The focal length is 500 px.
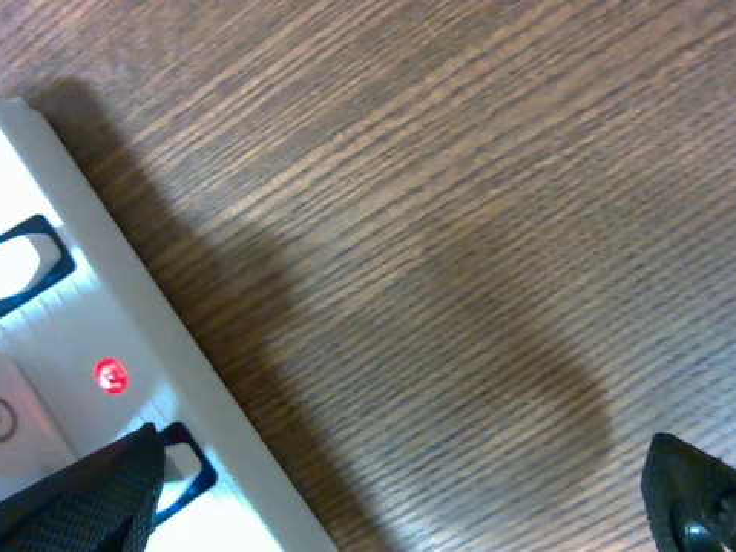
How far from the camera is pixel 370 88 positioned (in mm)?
114

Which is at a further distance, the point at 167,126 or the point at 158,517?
the point at 167,126

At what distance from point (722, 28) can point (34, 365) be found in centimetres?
15.9

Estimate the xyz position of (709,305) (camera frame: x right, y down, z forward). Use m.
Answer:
(0.072, 0.006, 0.099)

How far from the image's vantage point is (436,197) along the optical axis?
11.2 centimetres

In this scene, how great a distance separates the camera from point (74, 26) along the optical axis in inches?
5.16

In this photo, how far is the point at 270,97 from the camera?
0.394ft

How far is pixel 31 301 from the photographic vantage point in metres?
0.109

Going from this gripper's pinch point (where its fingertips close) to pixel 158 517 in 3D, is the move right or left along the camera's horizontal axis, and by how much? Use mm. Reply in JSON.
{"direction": "left", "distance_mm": 49}

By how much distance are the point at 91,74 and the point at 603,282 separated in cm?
13.5

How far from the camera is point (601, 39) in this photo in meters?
0.102

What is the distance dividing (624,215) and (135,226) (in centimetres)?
11.6

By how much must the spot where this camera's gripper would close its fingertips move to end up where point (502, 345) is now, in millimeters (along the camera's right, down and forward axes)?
(23, -19, 15)

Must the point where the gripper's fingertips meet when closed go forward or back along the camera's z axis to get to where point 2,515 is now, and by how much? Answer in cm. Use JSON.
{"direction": "back", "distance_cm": 2.9}

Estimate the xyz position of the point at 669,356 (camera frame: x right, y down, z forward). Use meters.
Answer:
(0.065, 0.017, 0.102)

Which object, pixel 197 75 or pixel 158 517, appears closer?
pixel 158 517

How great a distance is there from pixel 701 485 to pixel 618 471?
0.109 ft

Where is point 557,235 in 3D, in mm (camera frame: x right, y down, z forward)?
(42, -9, 106)

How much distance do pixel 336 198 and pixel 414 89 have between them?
0.100ft

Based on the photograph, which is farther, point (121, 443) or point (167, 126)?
point (167, 126)

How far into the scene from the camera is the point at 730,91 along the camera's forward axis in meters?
0.097

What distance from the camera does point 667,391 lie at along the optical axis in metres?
0.102

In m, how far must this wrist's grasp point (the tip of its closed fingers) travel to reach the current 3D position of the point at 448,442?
0.022

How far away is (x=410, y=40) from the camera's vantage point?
112 millimetres

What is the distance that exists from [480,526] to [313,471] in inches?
1.62
